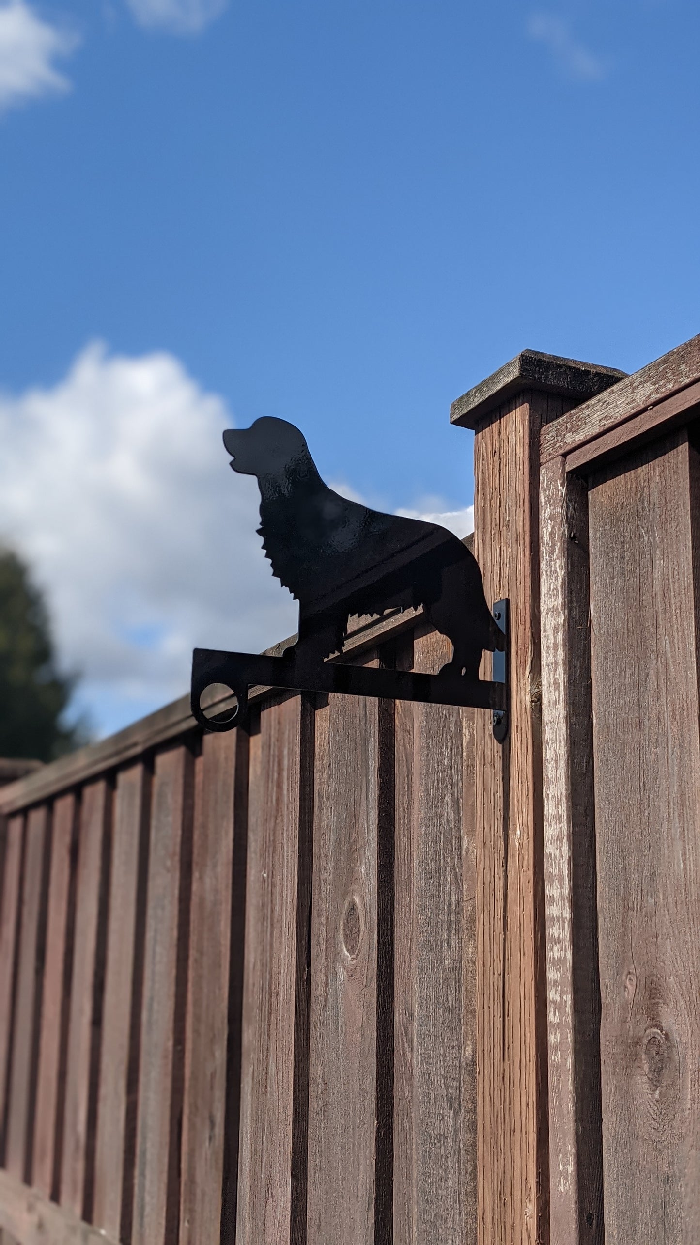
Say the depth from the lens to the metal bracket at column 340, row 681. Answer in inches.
68in.
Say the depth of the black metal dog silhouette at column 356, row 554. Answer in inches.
69in.
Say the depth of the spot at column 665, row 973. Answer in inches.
59in.
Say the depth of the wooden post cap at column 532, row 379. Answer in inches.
69in.
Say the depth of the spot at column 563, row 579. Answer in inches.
66in.
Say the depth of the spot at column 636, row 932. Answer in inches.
61in.
